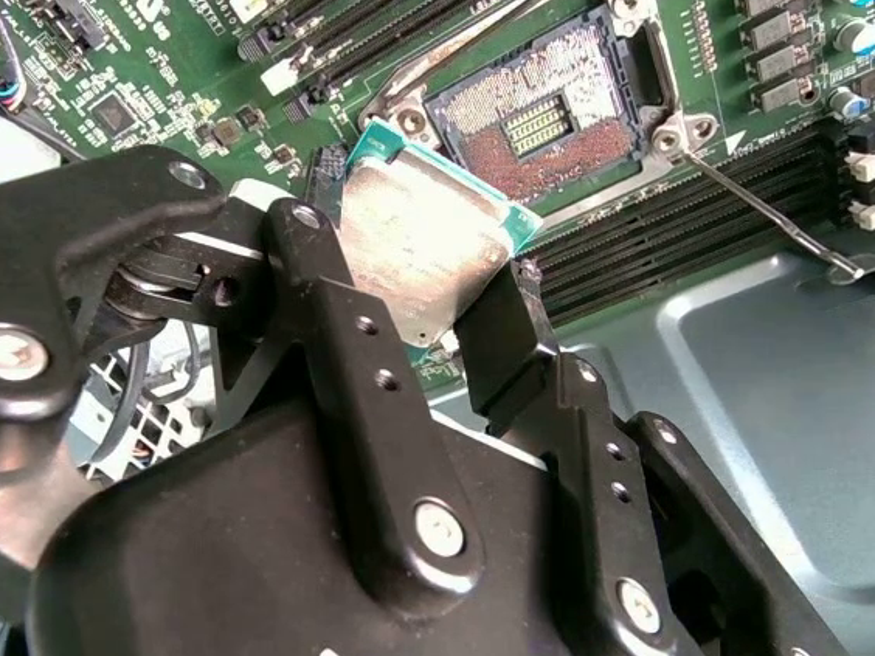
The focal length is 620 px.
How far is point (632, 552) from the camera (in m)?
0.084
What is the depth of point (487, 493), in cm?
8.8
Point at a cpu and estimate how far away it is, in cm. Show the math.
Pixel: (425, 228)
Edge pixels: (341, 196), (483, 286)
Apparent span = √((483 - 341)² + (286 - 196)²) = 168 px
Real span ≈ 4.2 cm
Distance from the camera = focal length × real span / apparent span = 620 × 4.2 / 168 = 15.5 cm
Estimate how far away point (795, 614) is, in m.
0.095
